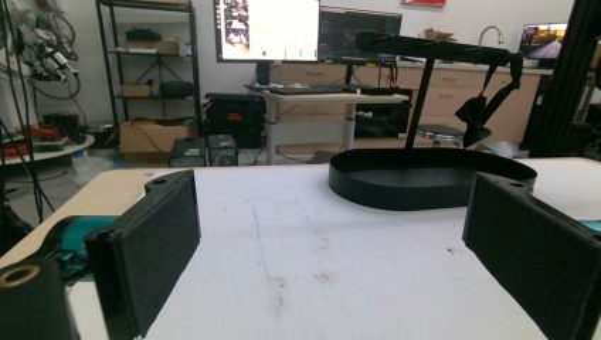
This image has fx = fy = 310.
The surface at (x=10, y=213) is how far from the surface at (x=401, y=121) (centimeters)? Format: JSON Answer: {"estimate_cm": 289.6}
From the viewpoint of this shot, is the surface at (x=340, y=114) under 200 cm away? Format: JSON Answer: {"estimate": false}
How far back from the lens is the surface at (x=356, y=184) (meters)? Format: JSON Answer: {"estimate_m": 0.363}
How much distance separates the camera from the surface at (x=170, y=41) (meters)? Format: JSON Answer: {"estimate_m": 2.688}
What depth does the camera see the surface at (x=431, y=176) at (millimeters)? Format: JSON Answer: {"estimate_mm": 479}
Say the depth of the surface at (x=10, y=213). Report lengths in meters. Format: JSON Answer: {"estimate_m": 0.972}
